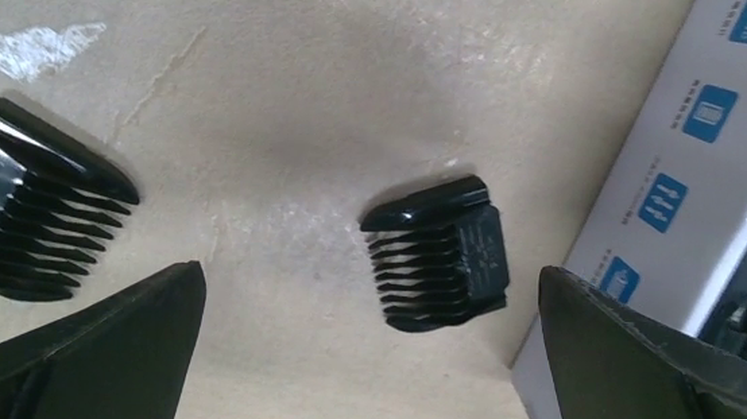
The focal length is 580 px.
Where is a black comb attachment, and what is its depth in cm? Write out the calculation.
Position in the image: (432, 231)
Opposite edges: (375, 275), (502, 239)
Span in the image = √((502 - 375)² + (275 - 239)²) = 132 px
Real span ≈ 4.4 cm
Distance from the camera = focal length · real span / span in the image = 580 · 4.4 / 132 = 19.3 cm
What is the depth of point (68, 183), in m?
0.159
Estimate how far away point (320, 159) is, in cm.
18.0
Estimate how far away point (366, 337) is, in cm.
20.6
